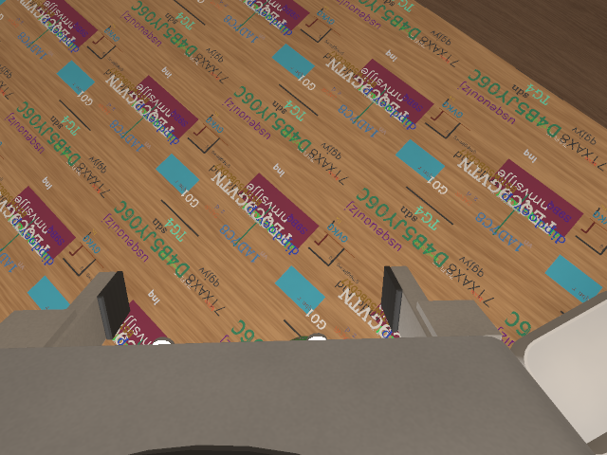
Q1. Which one is more in the foreground, pixel x=560, y=227 or pixel x=318, y=52?
A1. Pixel x=560, y=227 is in front.

Q2. Find the depth of pixel x=532, y=24.
A2. 49.3 inches, roughly.

Q3. Estimate the camera's range to pixel x=245, y=311.
A3. About 16.2 inches.

Q4. What is the direct line distance between pixel x=301, y=205 and pixel x=560, y=227?
A4. approx 10.7 inches

